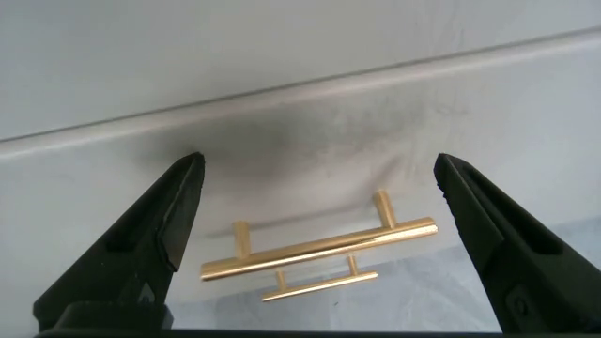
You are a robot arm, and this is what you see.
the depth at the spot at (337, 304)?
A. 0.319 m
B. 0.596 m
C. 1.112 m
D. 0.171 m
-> B.
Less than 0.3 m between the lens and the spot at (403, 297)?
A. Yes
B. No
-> B.
